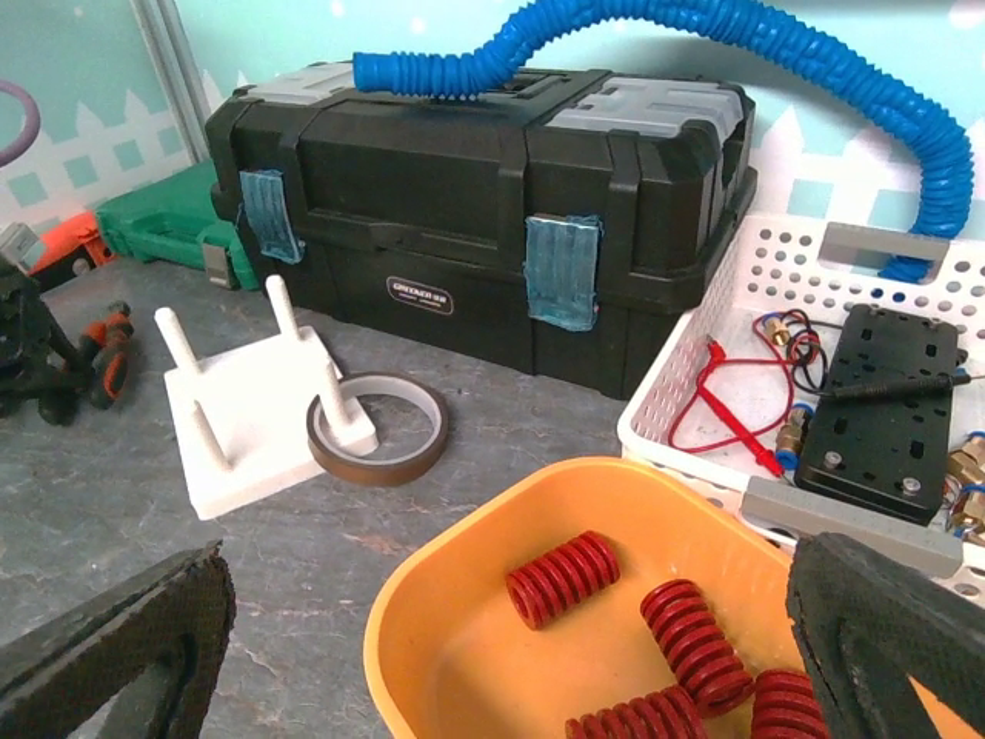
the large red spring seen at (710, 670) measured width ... 27 mm
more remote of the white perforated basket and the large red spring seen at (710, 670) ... The white perforated basket
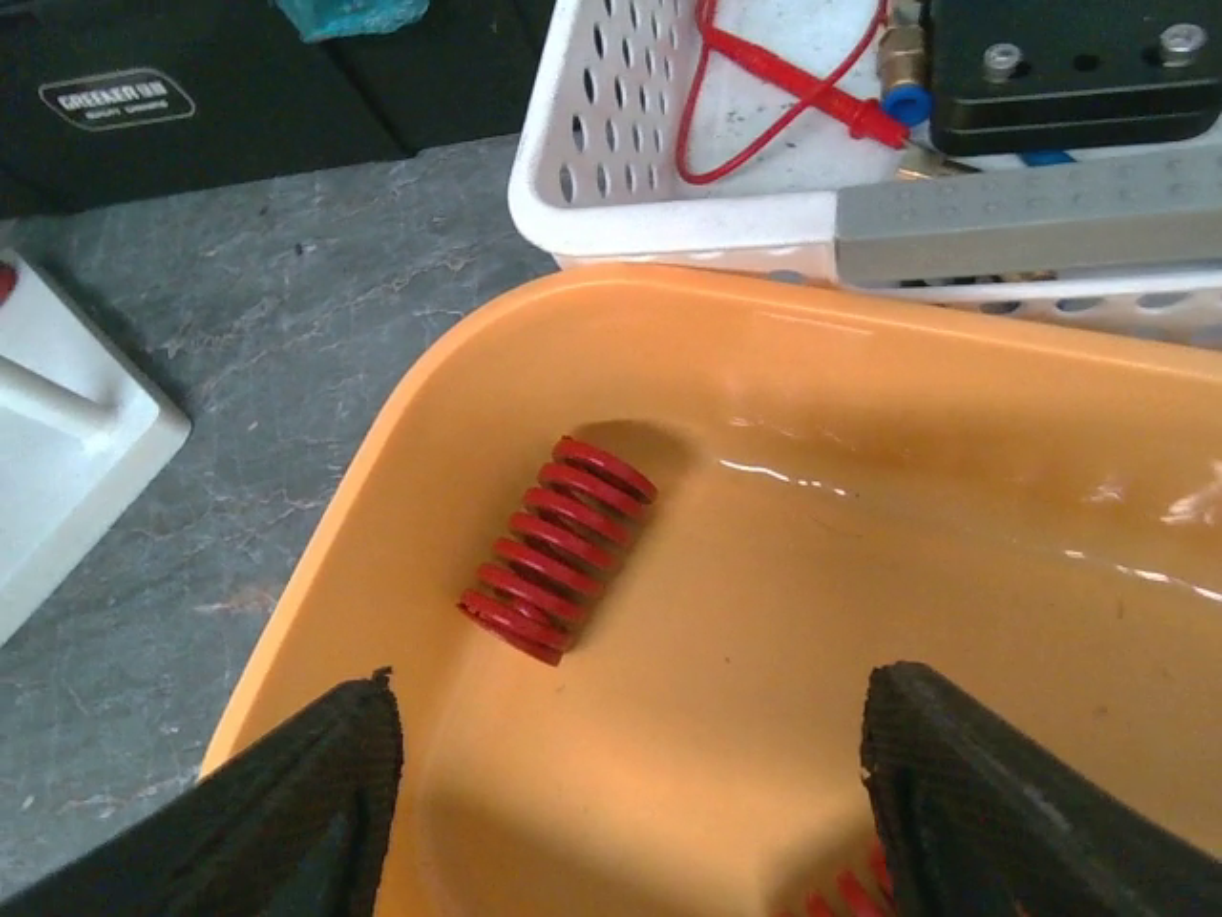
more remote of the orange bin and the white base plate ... The white base plate
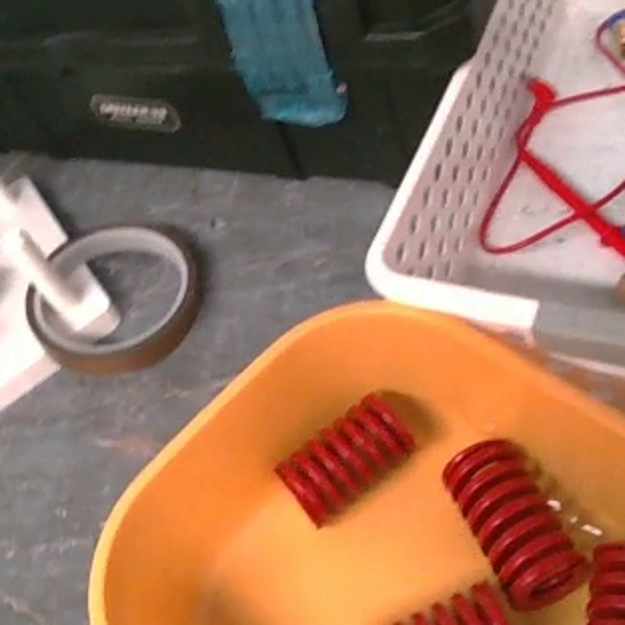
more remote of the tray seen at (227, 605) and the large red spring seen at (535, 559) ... The tray
